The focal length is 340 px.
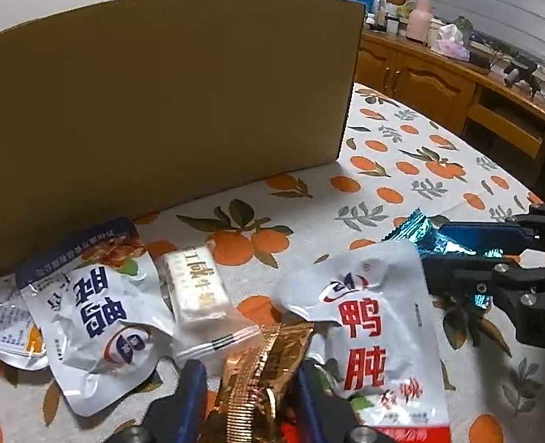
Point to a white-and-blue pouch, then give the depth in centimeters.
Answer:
[99,330], 10.9 centimeters

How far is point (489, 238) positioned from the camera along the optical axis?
163 millimetres

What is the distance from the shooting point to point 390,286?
0.437ft

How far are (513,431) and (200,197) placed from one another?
0.212 m

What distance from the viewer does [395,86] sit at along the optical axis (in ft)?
4.483

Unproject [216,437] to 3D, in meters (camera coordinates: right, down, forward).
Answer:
(-0.017, 0.067, 0.091)

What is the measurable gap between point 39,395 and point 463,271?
0.645 ft

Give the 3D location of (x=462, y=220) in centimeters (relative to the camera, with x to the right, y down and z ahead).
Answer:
(13.5, -0.6, 21.7)

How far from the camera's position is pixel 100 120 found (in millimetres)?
138

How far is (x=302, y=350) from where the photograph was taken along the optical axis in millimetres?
110

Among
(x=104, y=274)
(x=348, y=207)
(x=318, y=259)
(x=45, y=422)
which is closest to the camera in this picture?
(x=45, y=422)

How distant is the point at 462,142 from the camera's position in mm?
331

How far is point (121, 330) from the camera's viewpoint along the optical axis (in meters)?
0.112

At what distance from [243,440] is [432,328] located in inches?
3.41

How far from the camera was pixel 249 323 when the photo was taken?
12.5 centimetres

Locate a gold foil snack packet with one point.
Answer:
[249,414]

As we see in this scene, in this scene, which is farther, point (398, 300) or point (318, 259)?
point (318, 259)

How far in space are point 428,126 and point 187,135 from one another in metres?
0.285

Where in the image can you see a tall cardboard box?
(99,136)

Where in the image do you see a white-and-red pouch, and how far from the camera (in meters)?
[371, 335], 0.119 meters

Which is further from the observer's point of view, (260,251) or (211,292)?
(260,251)

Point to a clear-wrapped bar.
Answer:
[200, 290]
